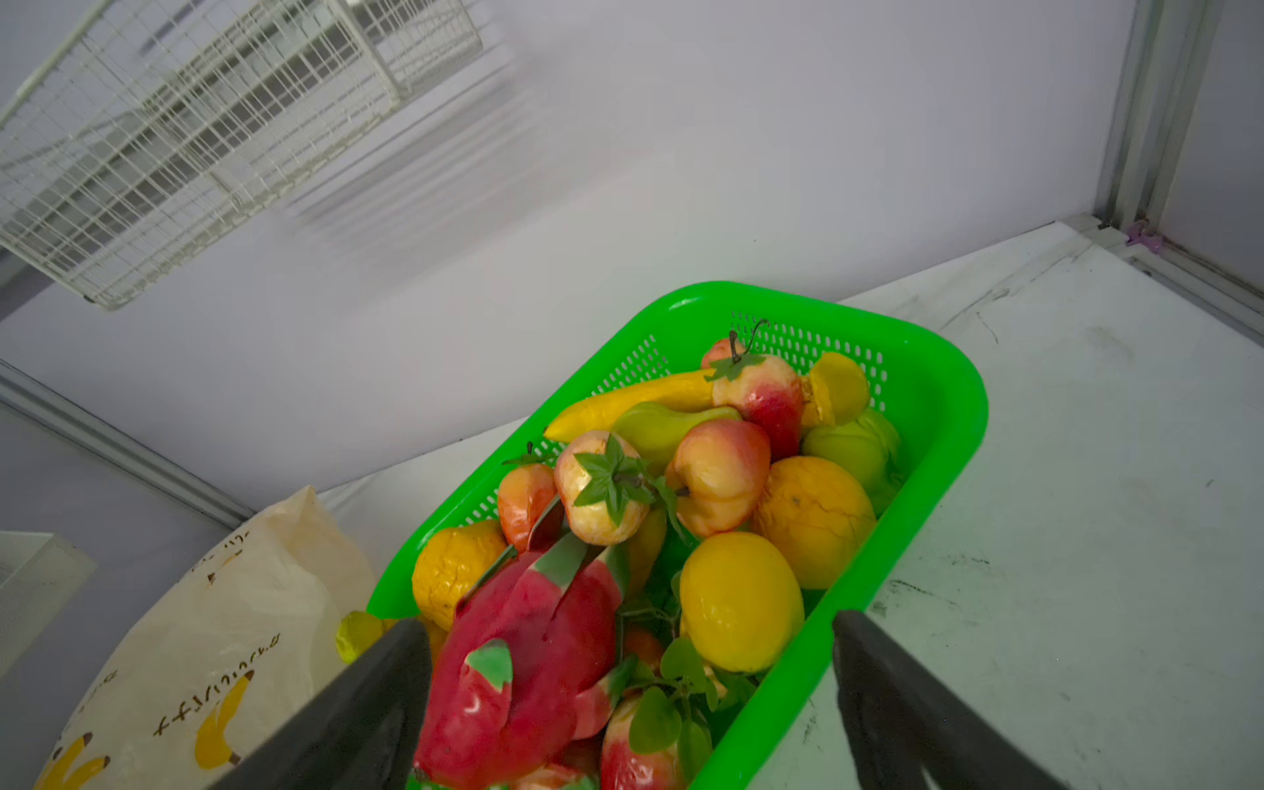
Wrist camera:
**Question:** From the camera's perspective, is 'to the left of the pink dragon fruit seen at [528, 684]' a wrong description of where the yellow round fruit seen at [739, 590] is?
**Answer:** yes

**Question:** If a robot sorting these two by position mixed up its rule and ordered them right-to-left instead of left-to-right, which comes first, the pink dragon fruit seen at [528, 684] or the yellow round fruit seen at [739, 590]?
**Answer:** the yellow round fruit

**Question:** To slide the plastic bag seen at [226, 656] away from the centre of the photo, which side of it should I push, left or right?
**Answer:** right

